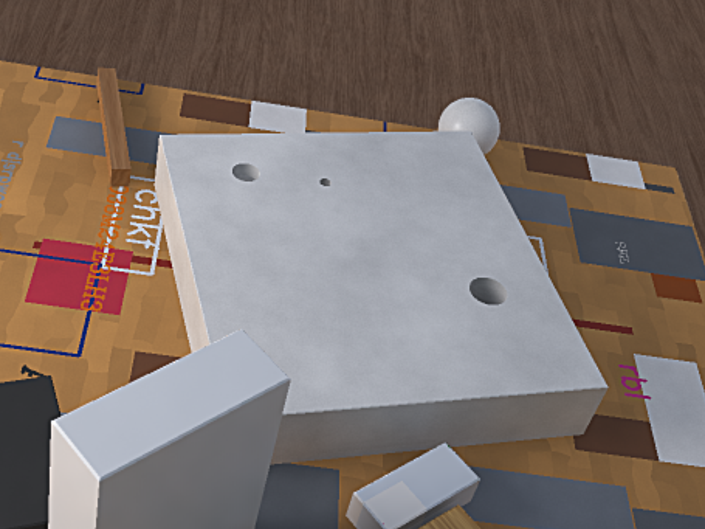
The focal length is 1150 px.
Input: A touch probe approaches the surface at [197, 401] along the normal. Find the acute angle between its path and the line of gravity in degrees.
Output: 0
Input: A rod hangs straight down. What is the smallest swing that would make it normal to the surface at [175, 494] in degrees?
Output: 90
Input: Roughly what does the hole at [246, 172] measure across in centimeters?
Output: 1.6
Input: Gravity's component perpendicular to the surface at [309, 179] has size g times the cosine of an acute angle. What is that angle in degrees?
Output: 0
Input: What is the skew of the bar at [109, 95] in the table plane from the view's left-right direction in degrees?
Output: 76
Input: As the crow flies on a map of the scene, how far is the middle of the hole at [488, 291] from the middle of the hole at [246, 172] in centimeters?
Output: 15.1
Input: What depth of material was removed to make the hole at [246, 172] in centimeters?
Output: 0.8
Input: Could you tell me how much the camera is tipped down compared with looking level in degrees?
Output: 42
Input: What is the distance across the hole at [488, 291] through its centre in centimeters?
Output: 2.1
